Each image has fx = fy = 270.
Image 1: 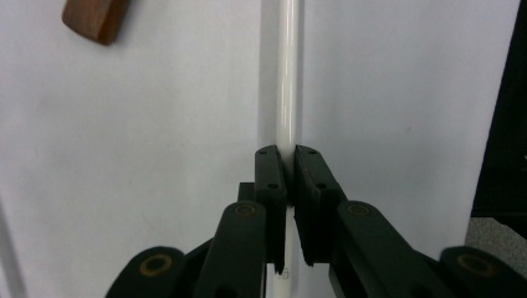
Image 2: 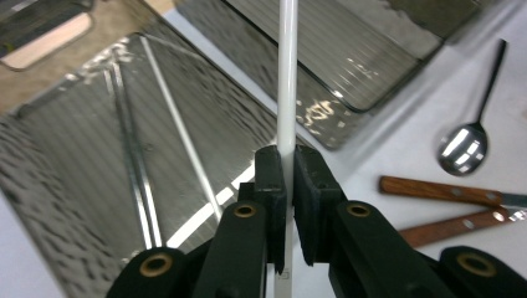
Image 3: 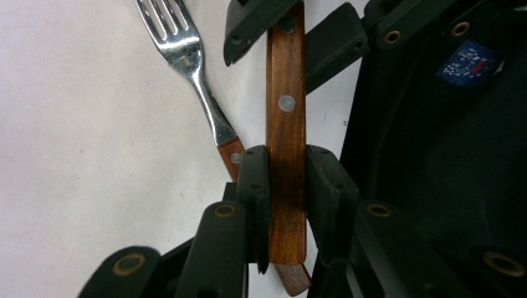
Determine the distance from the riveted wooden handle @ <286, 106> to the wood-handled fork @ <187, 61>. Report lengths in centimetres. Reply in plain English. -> Estimated: 8.6 cm.
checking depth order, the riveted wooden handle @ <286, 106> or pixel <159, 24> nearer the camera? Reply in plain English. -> The riveted wooden handle @ <286, 106> is closest.
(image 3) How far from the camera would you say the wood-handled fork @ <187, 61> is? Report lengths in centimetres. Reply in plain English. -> Estimated at 14.7 cm.
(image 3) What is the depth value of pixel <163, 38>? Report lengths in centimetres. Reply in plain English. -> 14.6 cm, roughly.
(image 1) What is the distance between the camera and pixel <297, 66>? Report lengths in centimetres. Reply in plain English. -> Maybe 9.6 cm.
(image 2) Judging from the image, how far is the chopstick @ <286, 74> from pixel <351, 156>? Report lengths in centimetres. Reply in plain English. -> Best guess: 18.0 cm.
